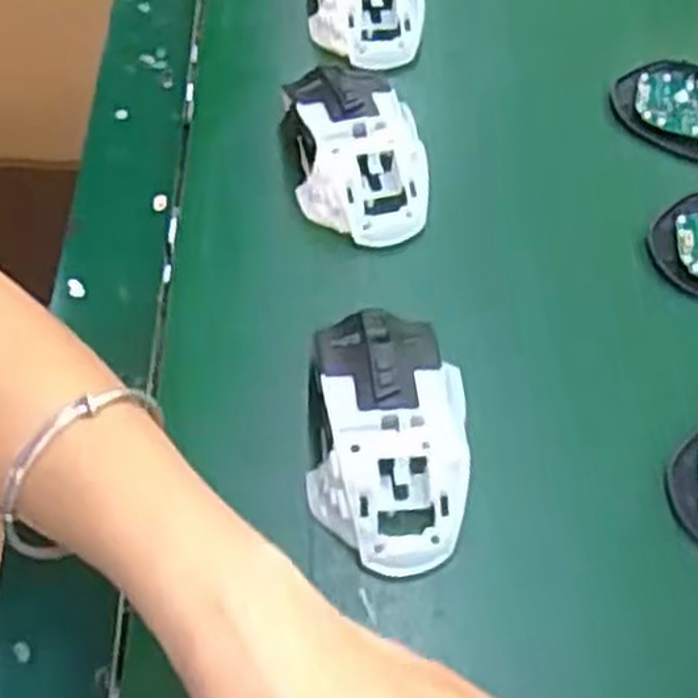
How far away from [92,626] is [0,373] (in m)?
0.102

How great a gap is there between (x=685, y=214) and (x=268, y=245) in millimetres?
213

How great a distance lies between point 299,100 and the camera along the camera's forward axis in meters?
0.495

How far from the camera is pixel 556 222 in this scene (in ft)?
1.784

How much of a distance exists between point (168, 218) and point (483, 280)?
7.22 inches

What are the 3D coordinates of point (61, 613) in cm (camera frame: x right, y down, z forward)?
(-10.8, 9.8, 38.0)

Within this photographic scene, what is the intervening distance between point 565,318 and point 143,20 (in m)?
0.292

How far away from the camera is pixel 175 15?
0.561m

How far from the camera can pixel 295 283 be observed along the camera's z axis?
0.502 m

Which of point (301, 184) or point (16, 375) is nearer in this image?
point (16, 375)

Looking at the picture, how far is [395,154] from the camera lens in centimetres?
48.0

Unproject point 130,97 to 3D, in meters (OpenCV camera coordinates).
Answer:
(-0.118, -0.137, 0.527)

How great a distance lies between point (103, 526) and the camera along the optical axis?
31.2 centimetres

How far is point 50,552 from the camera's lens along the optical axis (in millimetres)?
361

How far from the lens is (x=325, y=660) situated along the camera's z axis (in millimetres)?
295

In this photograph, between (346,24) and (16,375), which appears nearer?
(16,375)

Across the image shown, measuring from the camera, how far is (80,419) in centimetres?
33.3

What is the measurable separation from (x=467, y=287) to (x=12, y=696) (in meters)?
0.314

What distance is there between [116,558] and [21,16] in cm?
71.7

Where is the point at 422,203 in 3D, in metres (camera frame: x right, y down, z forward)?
(0.037, -0.074, 0.486)
